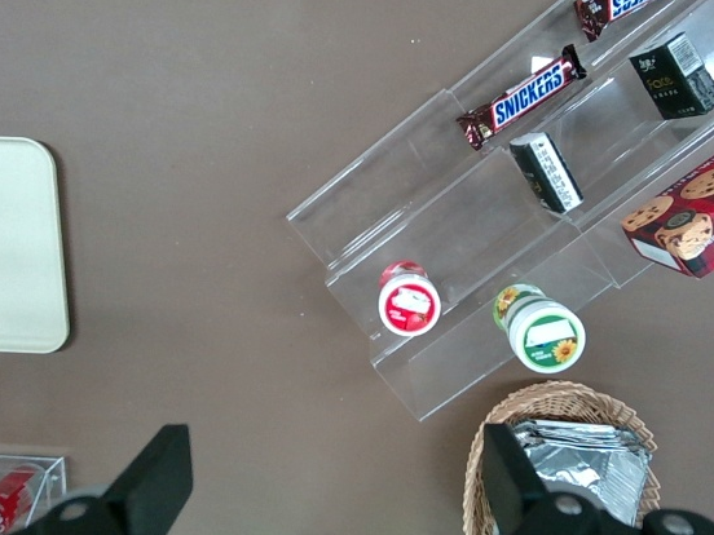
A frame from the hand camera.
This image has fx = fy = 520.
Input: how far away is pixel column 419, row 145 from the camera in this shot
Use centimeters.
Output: 57.4 centimeters
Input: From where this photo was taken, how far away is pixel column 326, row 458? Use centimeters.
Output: 67.0 centimeters
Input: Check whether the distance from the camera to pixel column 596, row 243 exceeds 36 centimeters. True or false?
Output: True
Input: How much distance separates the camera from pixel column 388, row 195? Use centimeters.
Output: 58.9 centimeters
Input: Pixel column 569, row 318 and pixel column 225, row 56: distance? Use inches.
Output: 17.5 inches
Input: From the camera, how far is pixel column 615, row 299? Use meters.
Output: 0.615 meters
